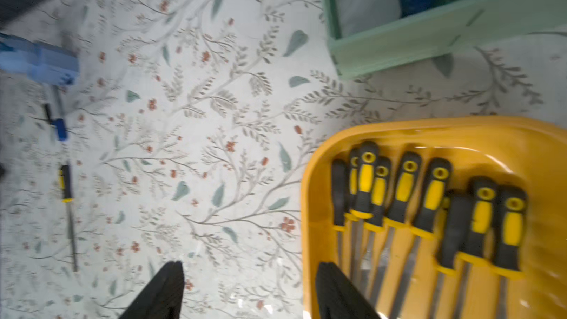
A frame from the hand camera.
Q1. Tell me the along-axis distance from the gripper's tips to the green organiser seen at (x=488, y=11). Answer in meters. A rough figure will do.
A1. 0.10 m

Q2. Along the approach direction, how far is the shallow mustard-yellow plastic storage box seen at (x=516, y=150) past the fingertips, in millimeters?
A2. 85 mm

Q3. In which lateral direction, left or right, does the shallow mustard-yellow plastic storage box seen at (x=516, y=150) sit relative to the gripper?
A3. right

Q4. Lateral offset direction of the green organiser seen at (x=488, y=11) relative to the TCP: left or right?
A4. right

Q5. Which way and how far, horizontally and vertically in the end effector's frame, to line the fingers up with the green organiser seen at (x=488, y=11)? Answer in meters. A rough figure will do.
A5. right: 0.14 m; up: 0.09 m

